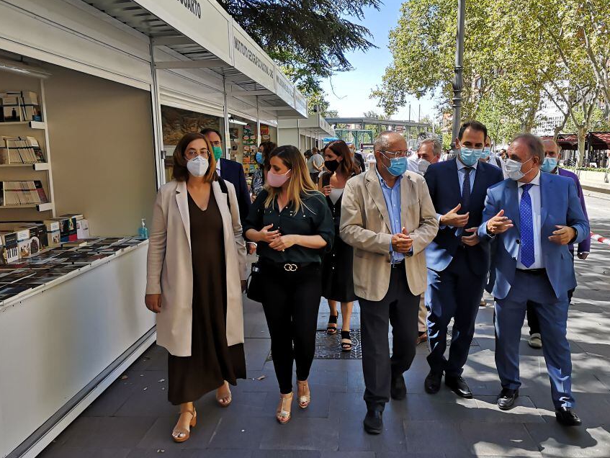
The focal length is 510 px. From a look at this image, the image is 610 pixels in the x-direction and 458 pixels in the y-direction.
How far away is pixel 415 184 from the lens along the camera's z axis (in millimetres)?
3431

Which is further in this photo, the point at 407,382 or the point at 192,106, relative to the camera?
the point at 192,106

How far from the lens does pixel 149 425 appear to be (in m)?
3.50

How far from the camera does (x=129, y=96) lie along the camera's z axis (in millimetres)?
5118

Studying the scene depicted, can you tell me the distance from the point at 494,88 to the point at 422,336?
26.7m

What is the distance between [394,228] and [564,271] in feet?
3.82

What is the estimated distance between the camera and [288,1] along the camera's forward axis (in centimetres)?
1265

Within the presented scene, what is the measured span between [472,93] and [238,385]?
33.3 metres

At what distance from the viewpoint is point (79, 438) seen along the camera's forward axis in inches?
132

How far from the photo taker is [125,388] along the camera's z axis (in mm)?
4064

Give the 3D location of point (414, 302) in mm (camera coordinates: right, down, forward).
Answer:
(742, 495, 3450)

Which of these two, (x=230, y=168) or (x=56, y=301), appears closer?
(x=56, y=301)

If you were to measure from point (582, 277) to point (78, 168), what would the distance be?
704cm

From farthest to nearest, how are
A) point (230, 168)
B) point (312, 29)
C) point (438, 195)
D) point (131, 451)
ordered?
point (312, 29), point (230, 168), point (438, 195), point (131, 451)

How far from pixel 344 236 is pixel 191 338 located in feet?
3.93

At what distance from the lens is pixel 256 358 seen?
15.4 feet

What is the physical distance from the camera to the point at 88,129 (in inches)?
205

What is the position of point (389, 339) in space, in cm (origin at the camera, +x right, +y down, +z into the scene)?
(86, 112, 516)

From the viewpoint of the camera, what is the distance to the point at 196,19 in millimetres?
4304

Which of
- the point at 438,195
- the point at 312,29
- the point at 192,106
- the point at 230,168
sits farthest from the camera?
the point at 312,29

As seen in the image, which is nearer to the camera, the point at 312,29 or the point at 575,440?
the point at 575,440

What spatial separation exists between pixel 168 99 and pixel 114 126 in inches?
34.3

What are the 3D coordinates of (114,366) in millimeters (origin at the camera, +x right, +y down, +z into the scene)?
(-1558, 1126, 4154)
